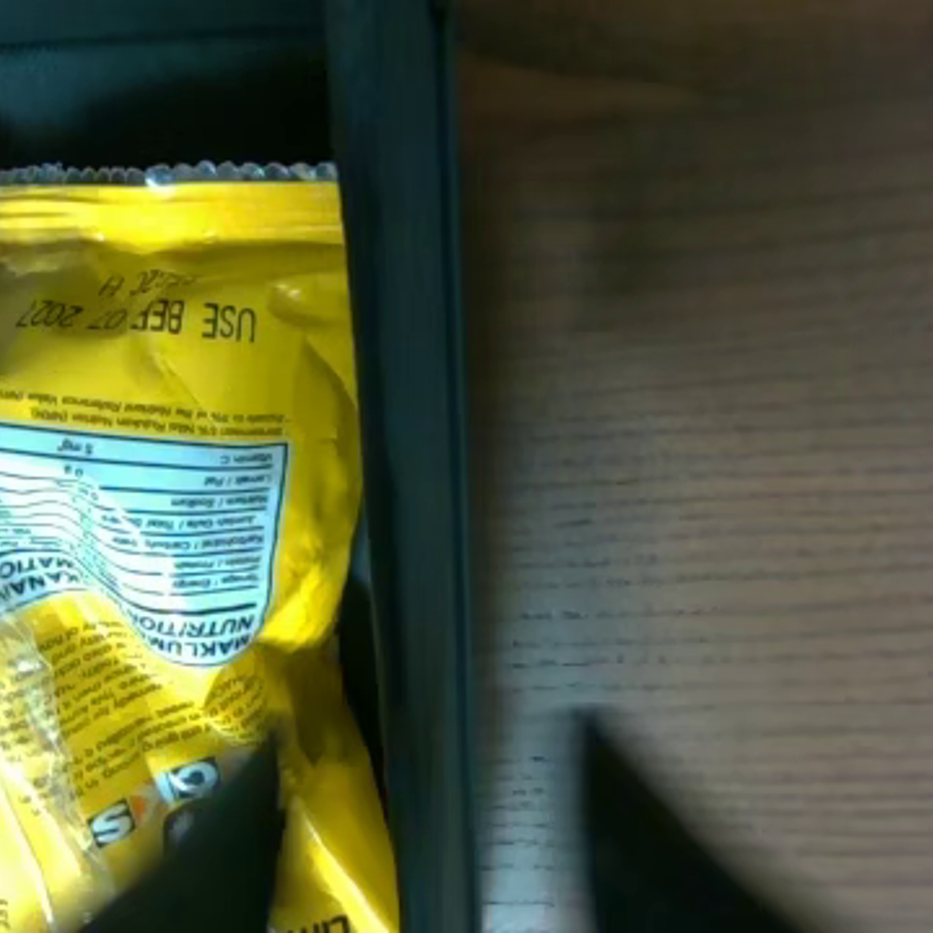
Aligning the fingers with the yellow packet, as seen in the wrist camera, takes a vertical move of 2.9 centimetres up.
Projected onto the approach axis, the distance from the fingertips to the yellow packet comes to 1.3 centimetres.
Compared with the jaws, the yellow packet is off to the left.
